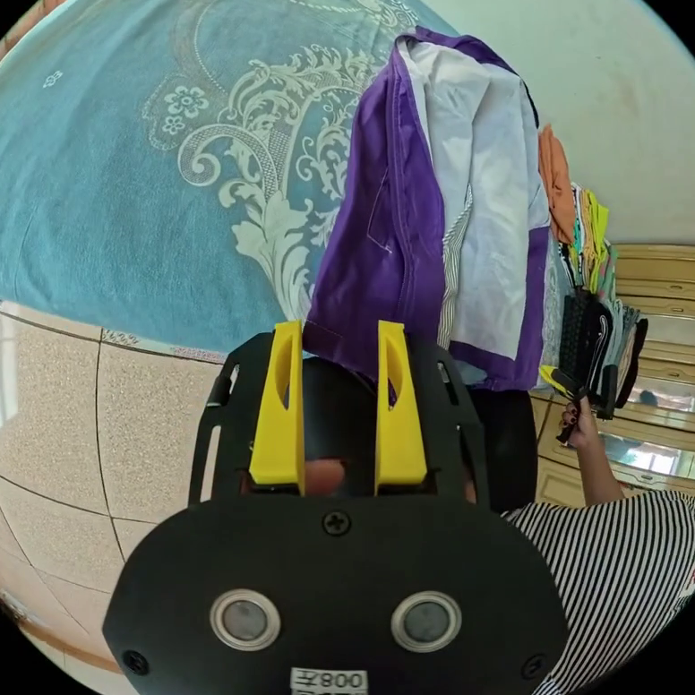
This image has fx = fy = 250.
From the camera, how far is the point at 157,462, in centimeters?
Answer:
63
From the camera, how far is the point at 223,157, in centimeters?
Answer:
16
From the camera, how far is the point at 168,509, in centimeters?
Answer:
66
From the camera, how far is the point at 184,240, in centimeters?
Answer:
16
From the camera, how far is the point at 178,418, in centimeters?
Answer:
66
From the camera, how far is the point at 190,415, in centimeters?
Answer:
68
